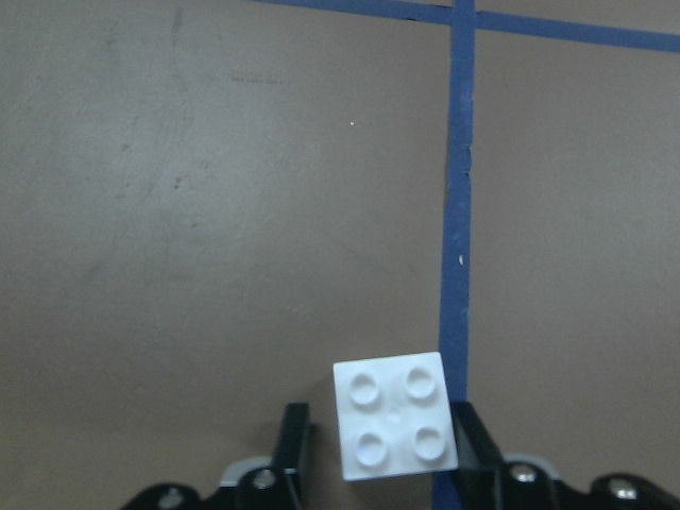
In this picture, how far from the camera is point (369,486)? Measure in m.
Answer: 0.153 m
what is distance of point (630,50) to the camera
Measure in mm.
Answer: 213 mm
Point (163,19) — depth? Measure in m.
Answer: 0.207 m
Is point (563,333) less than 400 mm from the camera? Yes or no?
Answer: Yes
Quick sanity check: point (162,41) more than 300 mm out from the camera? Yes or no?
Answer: No
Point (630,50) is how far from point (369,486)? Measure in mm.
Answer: 207 mm
